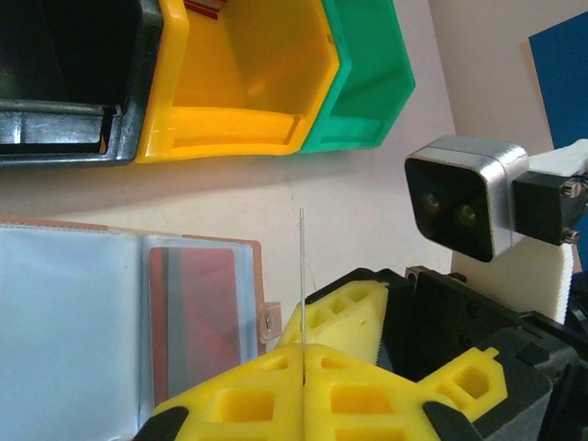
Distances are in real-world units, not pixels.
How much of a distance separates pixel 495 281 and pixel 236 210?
159mm

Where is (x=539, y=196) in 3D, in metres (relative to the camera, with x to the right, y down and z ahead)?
(0.082, -0.008, 0.125)

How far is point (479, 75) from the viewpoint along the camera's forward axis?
0.677m

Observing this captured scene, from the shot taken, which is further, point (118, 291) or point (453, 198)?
point (118, 291)

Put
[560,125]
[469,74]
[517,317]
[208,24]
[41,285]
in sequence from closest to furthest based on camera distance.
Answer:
[517,317]
[41,285]
[208,24]
[560,125]
[469,74]

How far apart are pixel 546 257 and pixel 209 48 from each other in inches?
9.28

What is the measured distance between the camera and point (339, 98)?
0.362 meters

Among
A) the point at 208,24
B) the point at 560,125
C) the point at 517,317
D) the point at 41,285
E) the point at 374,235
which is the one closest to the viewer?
the point at 517,317

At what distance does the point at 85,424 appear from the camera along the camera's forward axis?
6.32 inches

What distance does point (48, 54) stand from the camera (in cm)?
18.1

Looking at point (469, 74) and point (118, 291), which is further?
point (469, 74)

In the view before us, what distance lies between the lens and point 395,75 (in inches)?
12.99

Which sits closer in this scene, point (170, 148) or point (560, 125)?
point (170, 148)

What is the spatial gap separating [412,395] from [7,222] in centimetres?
17.0

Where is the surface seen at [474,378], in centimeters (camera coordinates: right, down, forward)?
(5.7, 5.0, 11.8)

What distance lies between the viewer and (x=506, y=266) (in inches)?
6.06

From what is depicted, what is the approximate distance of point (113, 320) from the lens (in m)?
0.176

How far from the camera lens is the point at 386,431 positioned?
0.057 meters

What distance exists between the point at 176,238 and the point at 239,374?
14.7 centimetres

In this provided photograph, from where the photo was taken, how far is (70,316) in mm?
164

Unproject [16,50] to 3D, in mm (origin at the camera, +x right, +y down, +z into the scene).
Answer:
(-126, -77, 172)

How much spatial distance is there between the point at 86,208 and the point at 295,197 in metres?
0.155

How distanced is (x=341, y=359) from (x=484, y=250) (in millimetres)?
91
